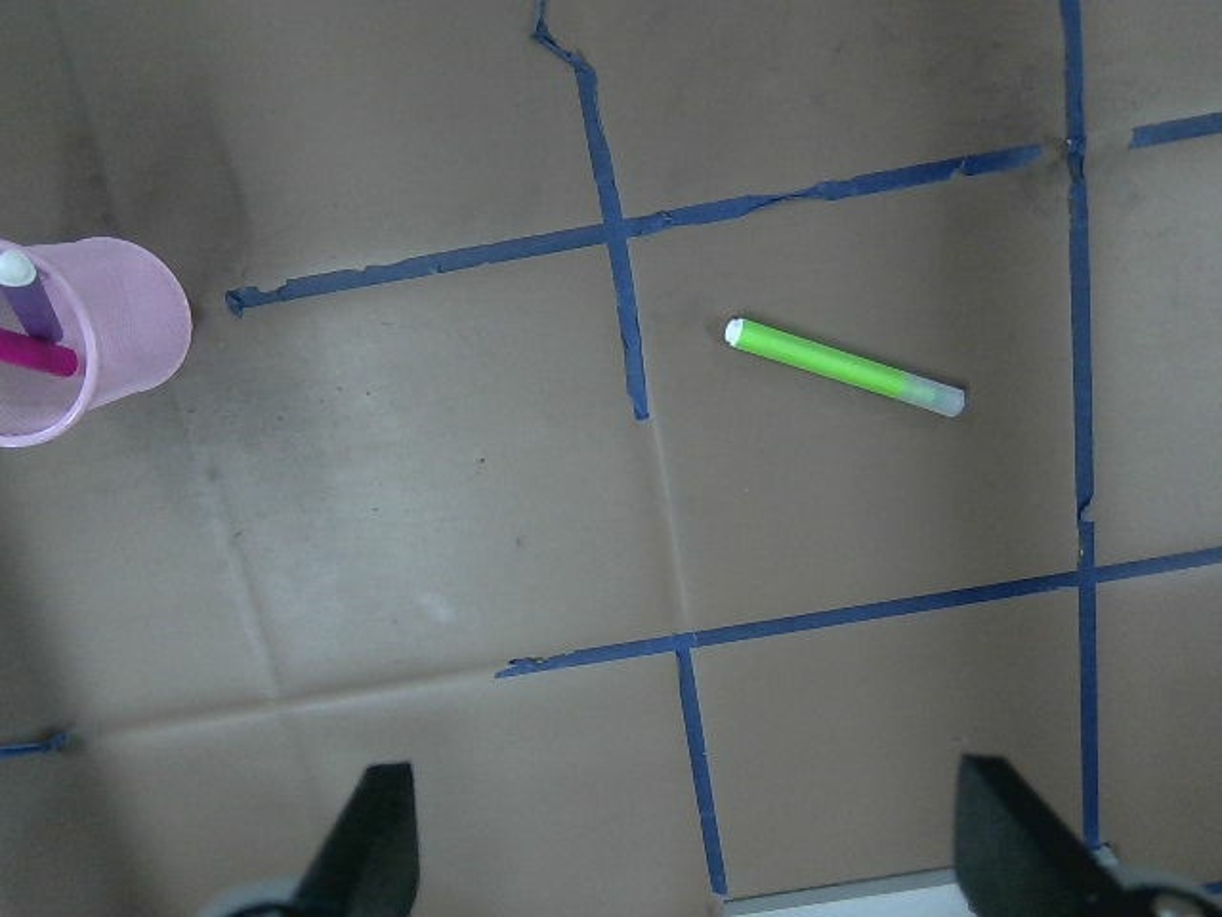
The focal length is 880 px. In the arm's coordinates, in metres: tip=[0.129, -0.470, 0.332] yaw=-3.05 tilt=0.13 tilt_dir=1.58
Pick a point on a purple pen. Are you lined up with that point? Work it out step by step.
Purple pen: at (20, 276)
Spot straight below the gripper: (644, 431)
Offset right in the picture ≈ -0.251 m
Offset up in the picture ≈ 0.090 m
Picture right, in the arm's axes = (cos(yaw), sin(yaw)) = (cos(-3.05), sin(-3.05)) = (-0.996, -0.091)
Picture up, in the arm's axes = (-sin(yaw), cos(yaw)) = (0.091, -0.996)
Move = offset right × picture right + offset up × picture up = -0.251 × (-0.996, -0.091) + 0.090 × (0.091, -0.996) = (0.258, -0.067) m
Goal = tip + move = (0.129, -0.470) + (0.258, -0.067) = (0.387, -0.537) m
Distance to move = √(0.258² + (-0.067)²) = 0.267 m
Lined up (within 0.02 m)? 0.267 ≥ 0.02, so no
